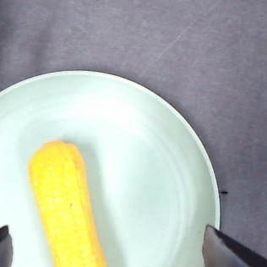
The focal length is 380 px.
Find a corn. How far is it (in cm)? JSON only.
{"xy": [72, 240], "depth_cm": 24.6}
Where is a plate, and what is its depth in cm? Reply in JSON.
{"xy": [160, 172], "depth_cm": 28.9}
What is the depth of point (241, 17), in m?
0.329
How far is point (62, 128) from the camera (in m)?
0.298
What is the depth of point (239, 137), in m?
0.302
